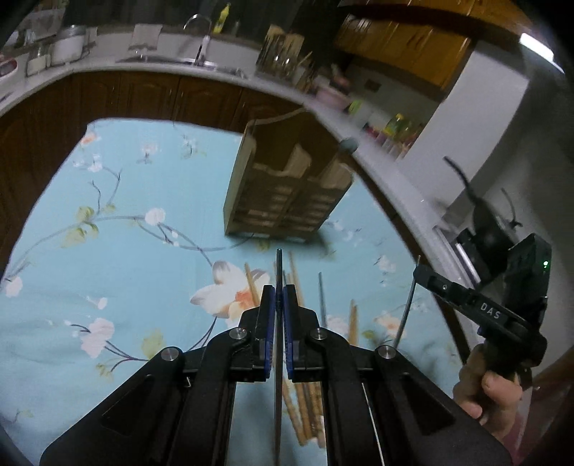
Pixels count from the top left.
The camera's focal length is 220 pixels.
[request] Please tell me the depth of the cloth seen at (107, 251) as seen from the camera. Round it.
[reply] 21 cm
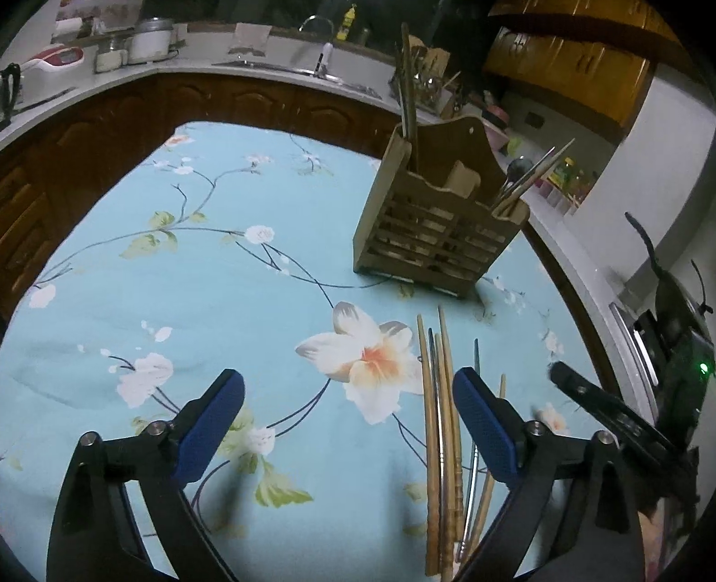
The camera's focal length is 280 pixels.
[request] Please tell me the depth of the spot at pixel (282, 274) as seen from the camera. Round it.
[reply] 25 cm
